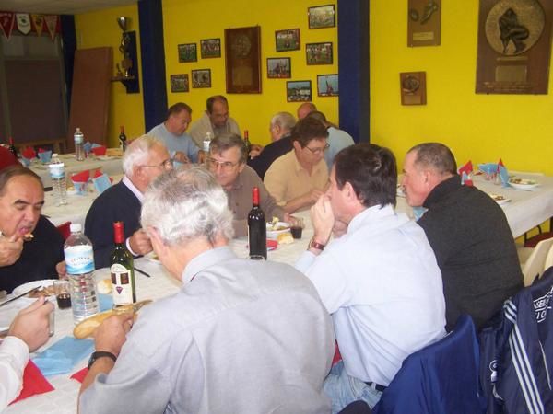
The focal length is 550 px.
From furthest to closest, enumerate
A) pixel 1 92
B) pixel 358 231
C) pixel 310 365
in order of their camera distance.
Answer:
pixel 1 92 → pixel 358 231 → pixel 310 365

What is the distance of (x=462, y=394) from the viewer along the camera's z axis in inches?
64.7

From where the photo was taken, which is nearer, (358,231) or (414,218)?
(358,231)

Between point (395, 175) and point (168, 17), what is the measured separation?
6482 millimetres

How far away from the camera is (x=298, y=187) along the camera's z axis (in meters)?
3.98

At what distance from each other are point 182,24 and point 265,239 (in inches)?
222

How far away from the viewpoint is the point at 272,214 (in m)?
3.40

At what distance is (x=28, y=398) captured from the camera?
1.45 metres

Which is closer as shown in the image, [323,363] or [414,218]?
[323,363]

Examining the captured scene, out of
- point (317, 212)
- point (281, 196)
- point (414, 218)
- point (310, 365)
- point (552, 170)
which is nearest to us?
point (310, 365)

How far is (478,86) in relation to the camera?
5031 millimetres

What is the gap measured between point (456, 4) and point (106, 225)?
12.9 ft

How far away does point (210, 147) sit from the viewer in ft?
10.6

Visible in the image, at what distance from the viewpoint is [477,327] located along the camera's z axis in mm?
2328

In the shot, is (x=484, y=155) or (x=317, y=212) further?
(x=484, y=155)

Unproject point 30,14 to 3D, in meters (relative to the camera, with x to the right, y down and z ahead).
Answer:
(-3.80, -2.99, 8.58)

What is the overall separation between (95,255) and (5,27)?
7.22m

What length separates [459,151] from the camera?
207 inches

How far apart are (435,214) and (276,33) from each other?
4.62 metres

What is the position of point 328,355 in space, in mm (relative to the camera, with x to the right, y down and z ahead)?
(137, 392, 1462)

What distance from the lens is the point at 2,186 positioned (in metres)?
2.26

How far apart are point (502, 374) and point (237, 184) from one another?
193 cm

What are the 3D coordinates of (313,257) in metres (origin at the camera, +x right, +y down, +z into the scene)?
(0.14, 0.19, 2.09)
